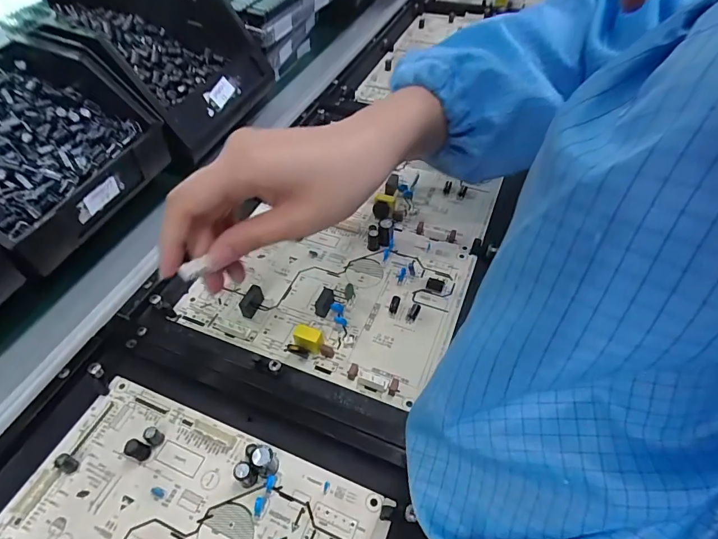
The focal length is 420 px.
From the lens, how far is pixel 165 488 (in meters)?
0.24

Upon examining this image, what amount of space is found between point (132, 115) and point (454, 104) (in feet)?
0.84

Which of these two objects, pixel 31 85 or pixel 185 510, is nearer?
pixel 185 510

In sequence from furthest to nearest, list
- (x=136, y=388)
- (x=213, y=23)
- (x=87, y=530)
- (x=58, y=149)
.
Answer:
1. (x=213, y=23)
2. (x=58, y=149)
3. (x=136, y=388)
4. (x=87, y=530)

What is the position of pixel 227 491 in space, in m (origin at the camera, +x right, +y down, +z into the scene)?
(-0.075, 0.126, 0.236)

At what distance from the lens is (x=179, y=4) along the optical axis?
1.414ft

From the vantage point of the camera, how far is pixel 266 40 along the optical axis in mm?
456

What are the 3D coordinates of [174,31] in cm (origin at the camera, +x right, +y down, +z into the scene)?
(-19.5, -24.9, 45.0)

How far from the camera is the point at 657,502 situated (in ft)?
0.41

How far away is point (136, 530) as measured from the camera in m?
0.22

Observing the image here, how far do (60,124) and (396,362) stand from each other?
1.036 ft

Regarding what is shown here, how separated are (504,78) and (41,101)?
1.130ft

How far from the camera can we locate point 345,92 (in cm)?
50.5

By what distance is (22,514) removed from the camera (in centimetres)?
22.5

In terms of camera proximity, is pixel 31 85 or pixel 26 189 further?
pixel 31 85

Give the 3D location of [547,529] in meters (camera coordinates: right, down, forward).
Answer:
(0.064, 0.089, 0.143)

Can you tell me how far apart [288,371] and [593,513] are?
0.19 metres

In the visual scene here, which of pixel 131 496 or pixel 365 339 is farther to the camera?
pixel 365 339

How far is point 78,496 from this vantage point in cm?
23.5

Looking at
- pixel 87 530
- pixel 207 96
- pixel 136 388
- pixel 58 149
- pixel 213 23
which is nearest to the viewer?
pixel 87 530

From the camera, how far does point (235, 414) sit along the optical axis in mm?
264

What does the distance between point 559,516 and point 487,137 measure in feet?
0.68

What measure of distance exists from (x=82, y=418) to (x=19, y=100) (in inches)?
9.87
